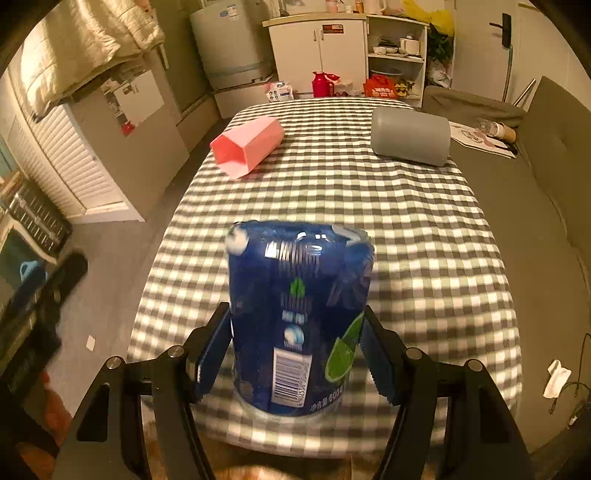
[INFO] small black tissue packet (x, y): no small black tissue packet in this image
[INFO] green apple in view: N
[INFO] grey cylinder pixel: <410, 140>
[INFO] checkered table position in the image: <425, 239>
